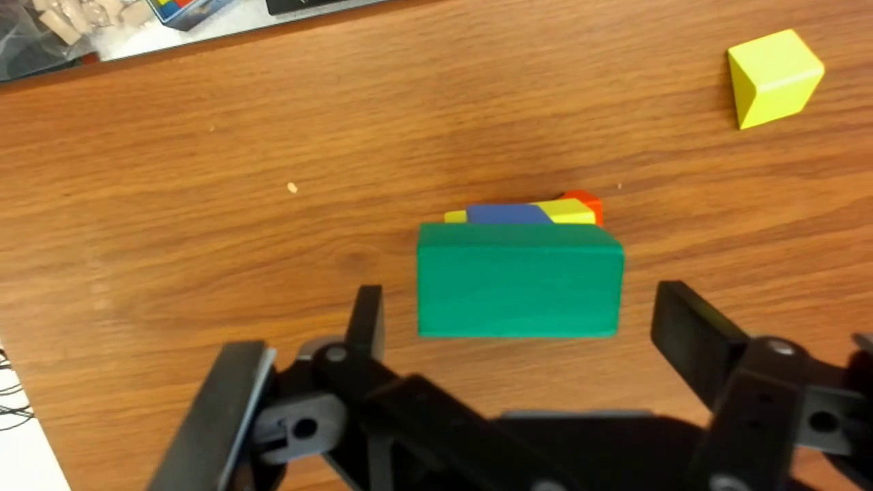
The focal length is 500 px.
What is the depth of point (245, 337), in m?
0.287
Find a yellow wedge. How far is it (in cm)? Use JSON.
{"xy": [780, 75], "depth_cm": 22.0}
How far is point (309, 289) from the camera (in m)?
0.278
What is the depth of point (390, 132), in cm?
25.1
